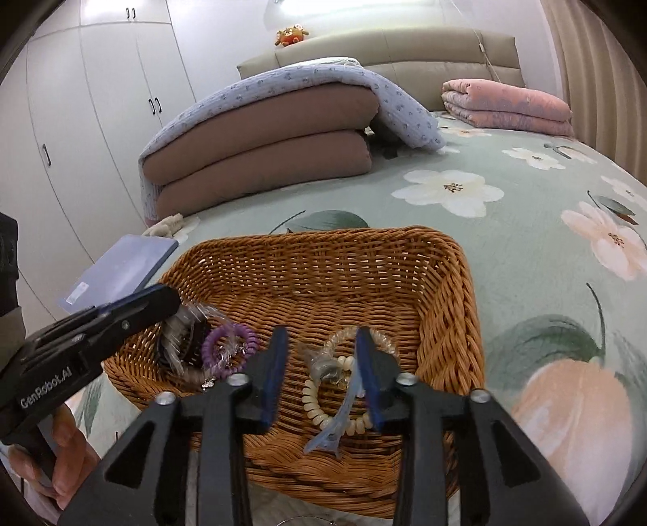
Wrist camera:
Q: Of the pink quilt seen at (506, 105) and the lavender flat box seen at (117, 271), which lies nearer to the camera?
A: The closer one is the lavender flat box.
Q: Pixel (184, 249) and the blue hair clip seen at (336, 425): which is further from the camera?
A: My answer is pixel (184, 249).
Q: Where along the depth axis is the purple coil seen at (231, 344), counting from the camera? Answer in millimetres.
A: Estimated at 182 mm.
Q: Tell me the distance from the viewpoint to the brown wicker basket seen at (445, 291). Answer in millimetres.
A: Depth: 148 mm.
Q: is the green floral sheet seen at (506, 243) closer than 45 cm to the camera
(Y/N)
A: Y
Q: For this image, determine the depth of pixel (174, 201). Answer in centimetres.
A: Roughly 57.5 cm from the viewpoint.
